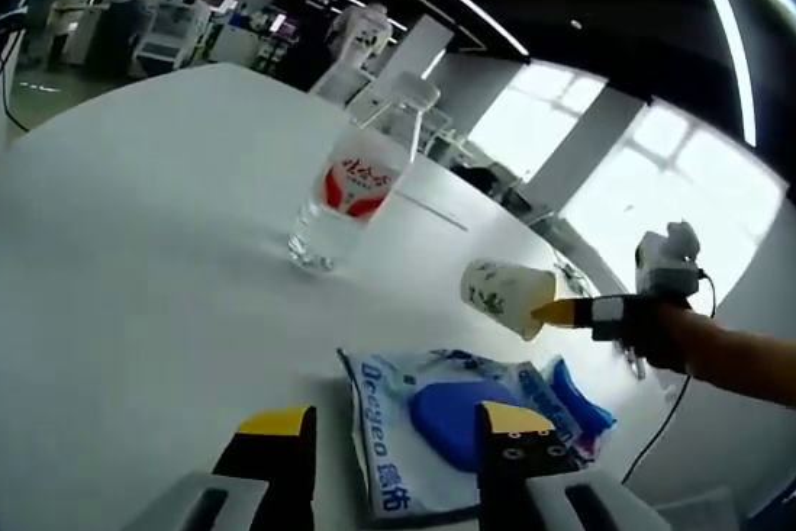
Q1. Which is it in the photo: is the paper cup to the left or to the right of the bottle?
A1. right

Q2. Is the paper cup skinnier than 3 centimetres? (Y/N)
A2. N

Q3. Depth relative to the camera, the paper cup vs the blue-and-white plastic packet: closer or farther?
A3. farther

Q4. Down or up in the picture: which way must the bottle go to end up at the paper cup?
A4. down

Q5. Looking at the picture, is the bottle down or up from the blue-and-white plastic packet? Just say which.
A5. up

